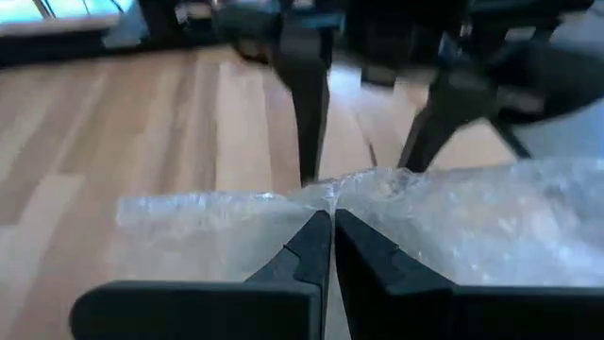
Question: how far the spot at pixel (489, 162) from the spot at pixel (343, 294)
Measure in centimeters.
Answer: A straight line from the spot at pixel (489, 162) to the spot at pixel (343, 294) would be 26.0 cm long.

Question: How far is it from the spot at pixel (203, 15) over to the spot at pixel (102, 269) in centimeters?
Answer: The straight-line distance between the spot at pixel (203, 15) and the spot at pixel (102, 269) is 39.1 cm.

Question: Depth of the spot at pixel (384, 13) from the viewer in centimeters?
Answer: From the lens, the spot at pixel (384, 13) is about 14.3 cm away.

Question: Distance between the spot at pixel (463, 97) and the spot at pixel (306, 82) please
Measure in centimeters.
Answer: The direct distance between the spot at pixel (463, 97) and the spot at pixel (306, 82) works out to 7.4 cm.

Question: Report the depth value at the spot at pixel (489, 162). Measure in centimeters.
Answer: The distance from the camera to the spot at pixel (489, 162) is 28.5 cm.

